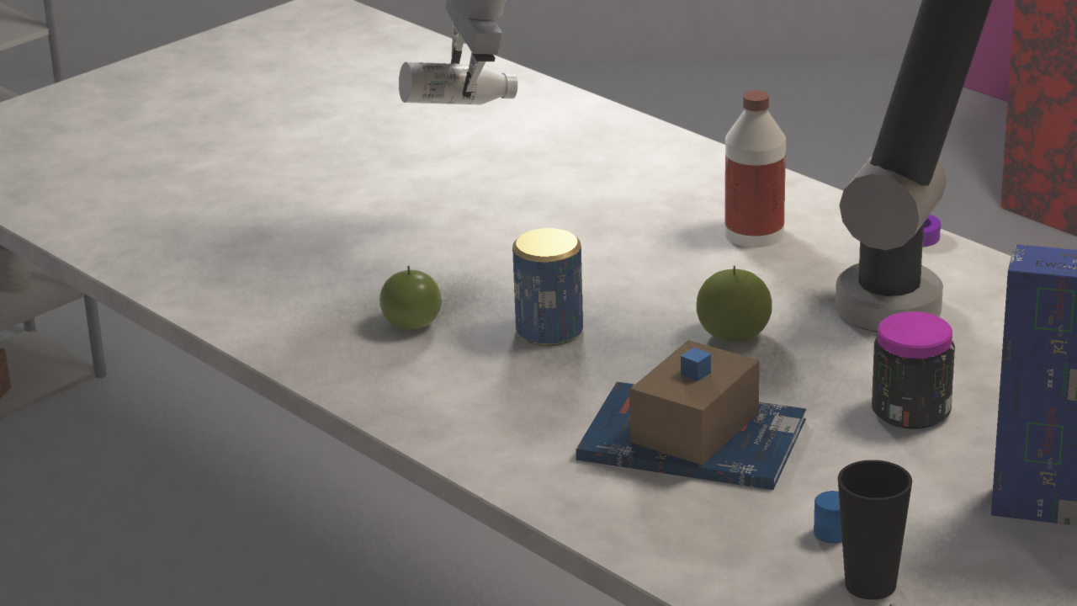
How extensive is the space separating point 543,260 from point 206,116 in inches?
31.15

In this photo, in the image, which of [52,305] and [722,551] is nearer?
[722,551]

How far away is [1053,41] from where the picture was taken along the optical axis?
171.11 inches

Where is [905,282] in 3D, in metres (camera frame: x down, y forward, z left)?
(-0.022, 2.646, -0.399)

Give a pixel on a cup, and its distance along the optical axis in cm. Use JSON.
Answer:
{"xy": [872, 525], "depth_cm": 217.0}

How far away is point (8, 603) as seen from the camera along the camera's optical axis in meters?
3.554

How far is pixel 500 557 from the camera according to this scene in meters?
3.617

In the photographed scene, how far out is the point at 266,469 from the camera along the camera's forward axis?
3854mm

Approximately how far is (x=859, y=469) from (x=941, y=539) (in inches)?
5.70

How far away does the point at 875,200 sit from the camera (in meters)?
2.587

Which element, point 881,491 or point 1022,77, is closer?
point 881,491

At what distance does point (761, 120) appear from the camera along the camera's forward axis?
2.781 m

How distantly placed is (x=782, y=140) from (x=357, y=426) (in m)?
0.629

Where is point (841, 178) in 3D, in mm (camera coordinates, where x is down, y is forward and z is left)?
(-242, 4718, -587)

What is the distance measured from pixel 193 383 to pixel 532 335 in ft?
5.146

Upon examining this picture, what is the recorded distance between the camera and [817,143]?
4860 mm

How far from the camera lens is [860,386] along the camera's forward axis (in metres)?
2.552

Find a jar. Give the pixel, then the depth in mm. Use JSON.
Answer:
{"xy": [913, 369], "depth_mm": 2435}

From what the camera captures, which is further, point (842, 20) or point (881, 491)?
point (842, 20)
